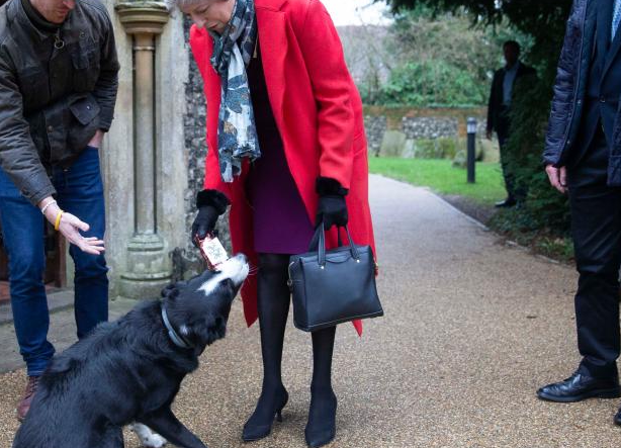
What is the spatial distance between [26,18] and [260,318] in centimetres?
145

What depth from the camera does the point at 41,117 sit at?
9.95ft

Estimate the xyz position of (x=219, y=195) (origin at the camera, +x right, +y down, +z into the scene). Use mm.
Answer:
(-352, -110, 3038)

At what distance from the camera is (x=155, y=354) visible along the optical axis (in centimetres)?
253

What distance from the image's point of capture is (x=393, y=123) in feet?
84.8

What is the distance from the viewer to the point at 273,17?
8.94 ft

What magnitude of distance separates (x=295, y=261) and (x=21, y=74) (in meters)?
1.24

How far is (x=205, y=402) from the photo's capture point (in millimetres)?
3450

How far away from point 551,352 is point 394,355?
0.82 m

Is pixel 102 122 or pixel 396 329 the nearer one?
pixel 102 122

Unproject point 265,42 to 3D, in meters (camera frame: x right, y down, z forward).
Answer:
(-0.16, -0.64, 2.74)

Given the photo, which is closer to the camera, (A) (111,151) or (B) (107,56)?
(B) (107,56)

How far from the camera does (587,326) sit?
349 centimetres

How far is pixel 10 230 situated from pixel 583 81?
2.42 metres

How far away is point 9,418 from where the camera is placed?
325 centimetres

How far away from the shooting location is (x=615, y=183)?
3175mm

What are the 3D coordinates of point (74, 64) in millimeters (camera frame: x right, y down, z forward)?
(-929, -629, 3020)

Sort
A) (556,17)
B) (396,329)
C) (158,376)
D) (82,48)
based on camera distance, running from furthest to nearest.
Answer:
(556,17)
(396,329)
(82,48)
(158,376)

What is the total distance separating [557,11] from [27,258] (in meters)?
6.68

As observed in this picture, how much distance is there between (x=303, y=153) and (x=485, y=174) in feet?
45.1

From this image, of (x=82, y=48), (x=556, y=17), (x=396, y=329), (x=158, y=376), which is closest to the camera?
(x=158, y=376)

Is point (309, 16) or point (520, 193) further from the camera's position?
point (520, 193)

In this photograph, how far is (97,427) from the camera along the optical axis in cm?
239
